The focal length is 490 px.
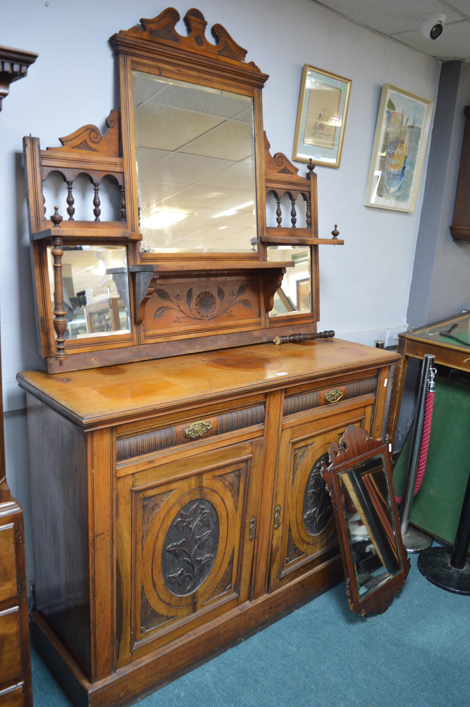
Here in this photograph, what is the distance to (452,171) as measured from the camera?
10.2 feet

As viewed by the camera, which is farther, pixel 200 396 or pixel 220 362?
pixel 220 362

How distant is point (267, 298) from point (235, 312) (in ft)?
0.61

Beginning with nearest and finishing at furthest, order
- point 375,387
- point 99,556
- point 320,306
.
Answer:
point 99,556 → point 375,387 → point 320,306

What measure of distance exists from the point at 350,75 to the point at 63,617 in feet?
9.15

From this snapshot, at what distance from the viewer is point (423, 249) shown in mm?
3238

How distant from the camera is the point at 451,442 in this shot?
8.69 ft

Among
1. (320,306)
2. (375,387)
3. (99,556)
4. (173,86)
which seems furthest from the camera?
(320,306)

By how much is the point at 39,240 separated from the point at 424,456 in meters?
2.11

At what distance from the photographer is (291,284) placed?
2.39 metres

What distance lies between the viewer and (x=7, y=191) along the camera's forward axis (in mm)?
1623

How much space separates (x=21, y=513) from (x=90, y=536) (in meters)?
0.25

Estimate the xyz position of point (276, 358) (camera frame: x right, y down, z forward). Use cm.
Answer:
(17, 2, 204)

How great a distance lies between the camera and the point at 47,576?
1771mm

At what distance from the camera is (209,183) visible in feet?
6.59

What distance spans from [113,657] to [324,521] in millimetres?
1021

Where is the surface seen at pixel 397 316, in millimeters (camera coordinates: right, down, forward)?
(1092, -249, 3307)

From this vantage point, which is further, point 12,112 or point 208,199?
point 208,199

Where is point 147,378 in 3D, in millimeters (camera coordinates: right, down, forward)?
(-297, 85, 1681)

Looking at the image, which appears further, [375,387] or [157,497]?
[375,387]

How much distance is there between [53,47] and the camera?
5.36 feet

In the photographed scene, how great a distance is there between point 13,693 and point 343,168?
2.63m

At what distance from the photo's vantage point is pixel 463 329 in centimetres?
273
